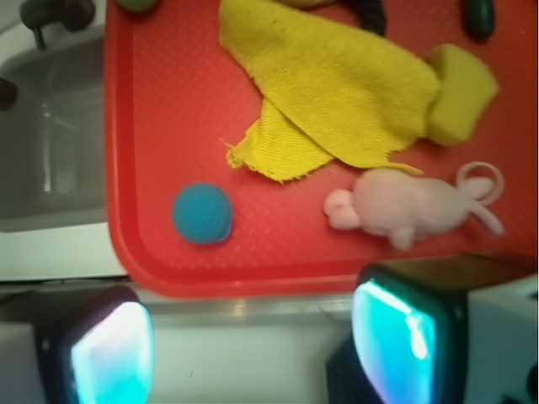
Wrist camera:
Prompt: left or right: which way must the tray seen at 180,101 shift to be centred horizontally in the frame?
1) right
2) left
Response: 1) right

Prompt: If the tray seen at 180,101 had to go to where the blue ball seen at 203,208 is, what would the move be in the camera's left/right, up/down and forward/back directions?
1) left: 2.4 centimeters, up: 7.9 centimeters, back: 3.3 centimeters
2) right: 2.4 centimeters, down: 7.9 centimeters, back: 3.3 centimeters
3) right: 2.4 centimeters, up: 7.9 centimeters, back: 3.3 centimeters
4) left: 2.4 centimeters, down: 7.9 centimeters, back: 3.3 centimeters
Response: 2) right: 2.4 centimeters, down: 7.9 centimeters, back: 3.3 centimeters

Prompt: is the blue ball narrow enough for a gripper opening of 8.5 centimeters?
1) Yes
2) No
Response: 1) Yes

